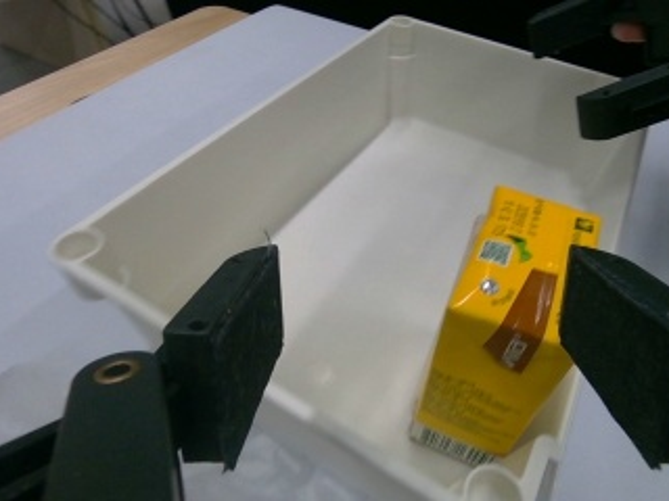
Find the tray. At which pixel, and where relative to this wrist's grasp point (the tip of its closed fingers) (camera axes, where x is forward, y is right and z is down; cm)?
[245,178], offset (14.6, -6.9, -4.8)

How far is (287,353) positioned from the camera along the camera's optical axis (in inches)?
9.39

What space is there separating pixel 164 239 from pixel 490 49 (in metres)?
0.255

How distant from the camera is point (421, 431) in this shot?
0.199 m

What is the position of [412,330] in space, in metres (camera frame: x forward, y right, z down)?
(0.247, 0.043, 0.044)

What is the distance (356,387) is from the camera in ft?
0.740

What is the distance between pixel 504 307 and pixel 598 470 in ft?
0.395

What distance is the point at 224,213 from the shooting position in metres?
0.254

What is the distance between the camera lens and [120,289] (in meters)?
0.170

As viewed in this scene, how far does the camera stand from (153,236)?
219 mm

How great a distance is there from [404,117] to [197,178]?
21.2cm

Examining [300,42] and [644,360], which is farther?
[300,42]

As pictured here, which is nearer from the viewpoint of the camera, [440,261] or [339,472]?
[339,472]

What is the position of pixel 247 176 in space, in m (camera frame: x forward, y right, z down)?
(0.259, -0.048, -0.042)

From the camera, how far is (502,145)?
1.156 ft

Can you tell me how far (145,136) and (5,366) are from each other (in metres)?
0.196

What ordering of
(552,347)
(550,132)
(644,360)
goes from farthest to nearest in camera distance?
(550,132) > (552,347) > (644,360)

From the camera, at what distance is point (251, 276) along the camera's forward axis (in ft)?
0.285

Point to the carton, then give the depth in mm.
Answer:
(500, 335), 140 mm
